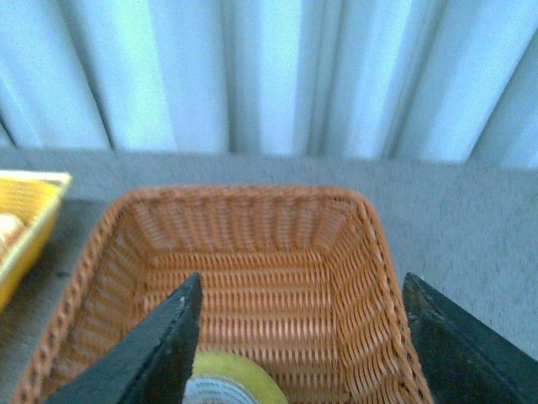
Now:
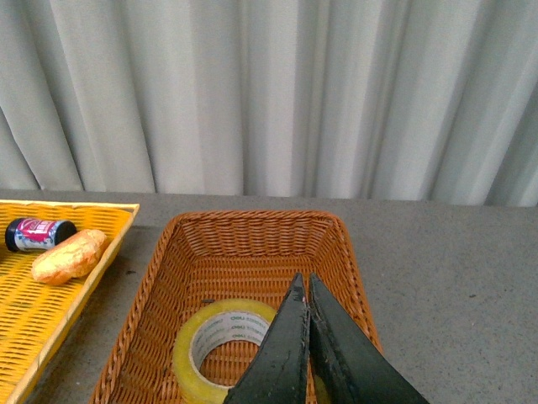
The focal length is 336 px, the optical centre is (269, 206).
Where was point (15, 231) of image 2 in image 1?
out of view
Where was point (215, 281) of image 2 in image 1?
hidden
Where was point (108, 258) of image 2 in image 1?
[10, 267]
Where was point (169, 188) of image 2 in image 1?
[128, 142]
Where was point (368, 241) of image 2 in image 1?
[399, 223]
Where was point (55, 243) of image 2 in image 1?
out of view
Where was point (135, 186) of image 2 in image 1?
[82, 141]
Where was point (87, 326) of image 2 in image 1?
out of view
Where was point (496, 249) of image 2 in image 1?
out of view
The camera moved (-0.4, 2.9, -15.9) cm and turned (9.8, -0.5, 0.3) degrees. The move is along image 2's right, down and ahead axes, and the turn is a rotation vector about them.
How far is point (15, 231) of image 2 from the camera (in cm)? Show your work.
Same point in image 1: out of view, so can't triangulate
Estimated depth: about 46.9 cm
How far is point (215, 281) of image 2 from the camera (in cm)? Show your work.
Same point in image 1: hidden, so can't triangulate
Estimated depth: about 44.0 cm
